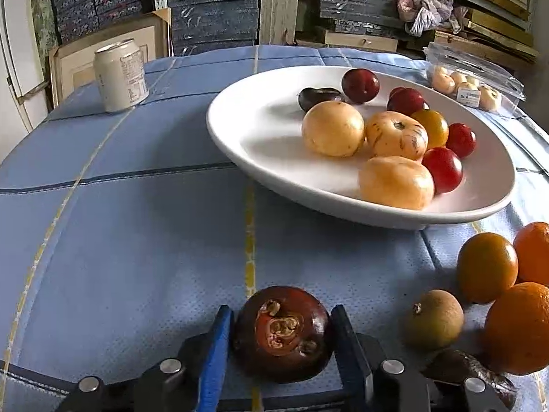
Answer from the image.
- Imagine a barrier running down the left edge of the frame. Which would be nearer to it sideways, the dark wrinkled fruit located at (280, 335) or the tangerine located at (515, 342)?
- The dark wrinkled fruit
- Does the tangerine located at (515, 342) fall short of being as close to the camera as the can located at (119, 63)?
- No
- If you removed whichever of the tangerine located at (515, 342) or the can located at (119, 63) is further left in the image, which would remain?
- The tangerine
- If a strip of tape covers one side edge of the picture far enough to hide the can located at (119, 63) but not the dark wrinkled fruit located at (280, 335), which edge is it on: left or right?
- Left
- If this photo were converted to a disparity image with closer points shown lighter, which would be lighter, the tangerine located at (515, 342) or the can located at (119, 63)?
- The tangerine
